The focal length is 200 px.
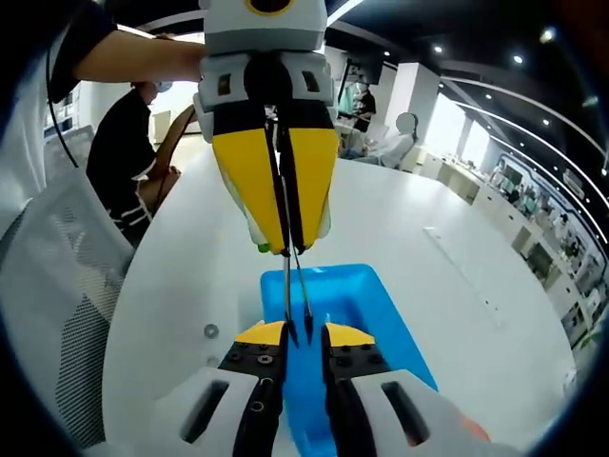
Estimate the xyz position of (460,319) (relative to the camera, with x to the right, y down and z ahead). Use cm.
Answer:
(24.1, 13.6, 22.7)

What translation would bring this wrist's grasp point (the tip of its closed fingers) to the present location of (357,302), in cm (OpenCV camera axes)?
(5.5, 1.9, 9.6)

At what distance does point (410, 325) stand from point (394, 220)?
26.7cm

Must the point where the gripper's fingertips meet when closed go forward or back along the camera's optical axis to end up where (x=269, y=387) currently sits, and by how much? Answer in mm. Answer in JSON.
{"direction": "back", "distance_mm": 69}

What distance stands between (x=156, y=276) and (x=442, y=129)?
529.3cm

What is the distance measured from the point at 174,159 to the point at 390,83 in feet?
14.079

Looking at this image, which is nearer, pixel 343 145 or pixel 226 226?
pixel 226 226

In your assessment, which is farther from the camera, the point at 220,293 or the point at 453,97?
the point at 453,97

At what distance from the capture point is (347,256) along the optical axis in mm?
301

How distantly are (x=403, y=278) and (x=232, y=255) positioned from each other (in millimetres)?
257

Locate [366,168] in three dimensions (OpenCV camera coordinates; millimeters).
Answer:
(228, -245, 720)

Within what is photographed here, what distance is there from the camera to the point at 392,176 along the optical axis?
2.402 feet

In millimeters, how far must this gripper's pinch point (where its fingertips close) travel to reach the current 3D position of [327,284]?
87

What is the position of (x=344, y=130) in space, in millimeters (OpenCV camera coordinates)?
(423, -1140, 2019)

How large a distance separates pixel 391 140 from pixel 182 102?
3.836 m

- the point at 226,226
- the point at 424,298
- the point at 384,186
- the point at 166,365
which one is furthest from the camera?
the point at 384,186

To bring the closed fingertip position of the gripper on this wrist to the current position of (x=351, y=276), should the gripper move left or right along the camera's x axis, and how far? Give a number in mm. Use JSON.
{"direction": "right", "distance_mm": 45}

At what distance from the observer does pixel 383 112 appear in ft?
11.433

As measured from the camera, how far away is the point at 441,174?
2.415 meters

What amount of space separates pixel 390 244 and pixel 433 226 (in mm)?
212

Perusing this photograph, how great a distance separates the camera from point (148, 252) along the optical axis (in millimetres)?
220

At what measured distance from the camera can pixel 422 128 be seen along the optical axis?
333.5 centimetres

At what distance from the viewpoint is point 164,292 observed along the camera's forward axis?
0.606ft

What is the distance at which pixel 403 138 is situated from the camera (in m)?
1.765

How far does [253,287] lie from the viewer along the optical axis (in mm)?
226

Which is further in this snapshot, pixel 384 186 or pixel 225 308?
pixel 384 186

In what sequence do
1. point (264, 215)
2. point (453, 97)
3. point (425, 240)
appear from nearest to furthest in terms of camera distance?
point (264, 215) → point (425, 240) → point (453, 97)
